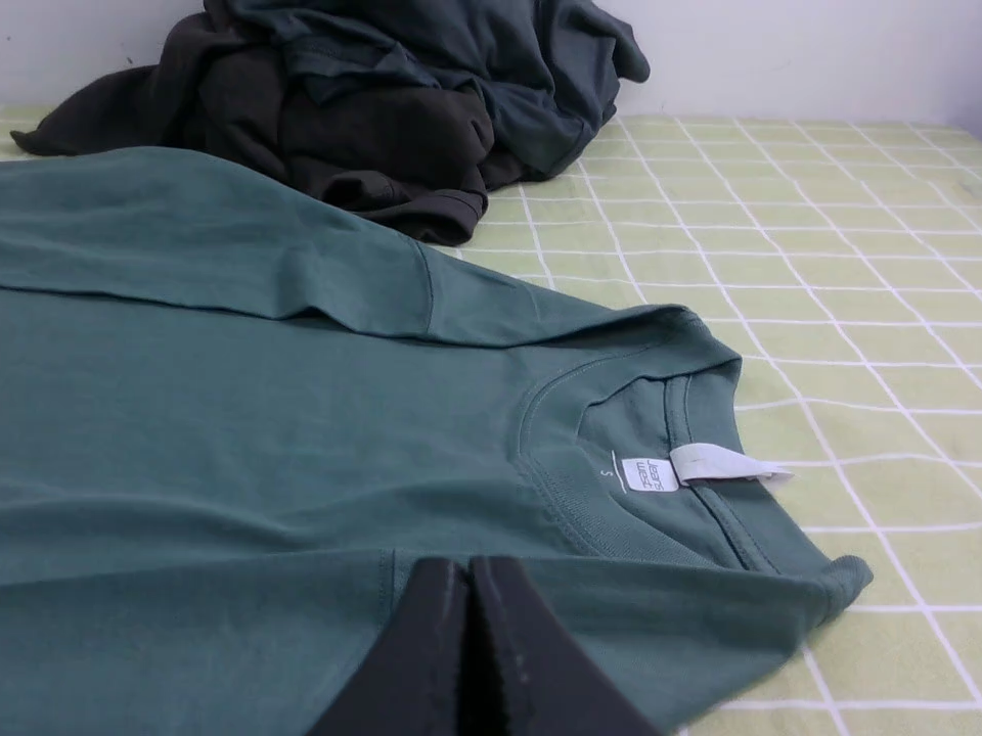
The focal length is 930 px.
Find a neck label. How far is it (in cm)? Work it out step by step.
Location: (731, 466)
Edges: (671, 462), (775, 464)
Size in the image = √((775 - 671)² + (464 - 462)²) = 104 px
True size ≈ 4.3 cm
Depth = focal length × true size / size in the image = 930 × 4.3 / 104 = 38.5 cm
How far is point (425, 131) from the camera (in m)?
0.56
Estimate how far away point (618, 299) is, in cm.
50.8
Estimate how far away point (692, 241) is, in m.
0.57
